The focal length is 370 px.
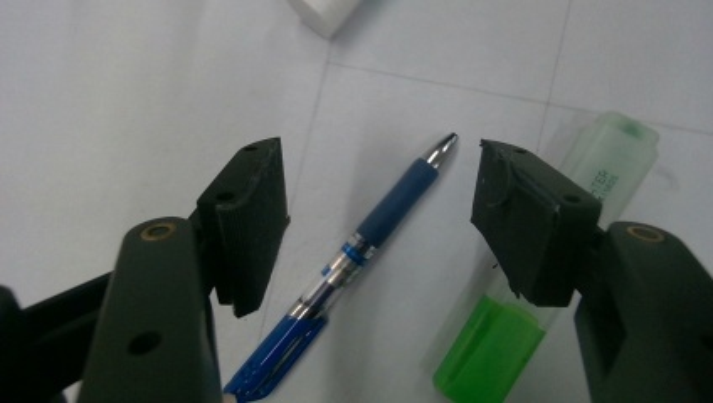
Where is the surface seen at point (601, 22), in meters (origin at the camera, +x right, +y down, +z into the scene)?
(0.097, -0.071, 0.143)

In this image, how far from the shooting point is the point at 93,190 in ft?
0.556

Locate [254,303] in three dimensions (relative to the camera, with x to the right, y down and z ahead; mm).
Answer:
(-24, 24, 86)

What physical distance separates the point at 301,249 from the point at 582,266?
10.5cm

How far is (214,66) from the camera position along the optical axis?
165 millimetres

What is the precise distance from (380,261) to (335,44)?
0.312 feet

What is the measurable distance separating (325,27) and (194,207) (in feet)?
0.313

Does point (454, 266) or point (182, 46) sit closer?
point (454, 266)

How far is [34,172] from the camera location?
0.174 m

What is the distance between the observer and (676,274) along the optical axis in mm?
65

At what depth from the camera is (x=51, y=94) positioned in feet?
0.576

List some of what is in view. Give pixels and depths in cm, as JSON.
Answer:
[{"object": "green highlighter", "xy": [513, 323], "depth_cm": 13.0}, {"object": "white table sheet", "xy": [126, 101], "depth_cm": 17.0}, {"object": "blue pen", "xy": [382, 220], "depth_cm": 14.3}]

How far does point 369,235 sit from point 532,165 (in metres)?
0.069

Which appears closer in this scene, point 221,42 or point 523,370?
point 523,370

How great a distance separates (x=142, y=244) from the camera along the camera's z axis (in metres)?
0.072

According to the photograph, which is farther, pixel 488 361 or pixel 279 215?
pixel 488 361

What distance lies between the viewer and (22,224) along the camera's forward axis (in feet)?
0.568

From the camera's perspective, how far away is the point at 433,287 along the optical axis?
0.147m
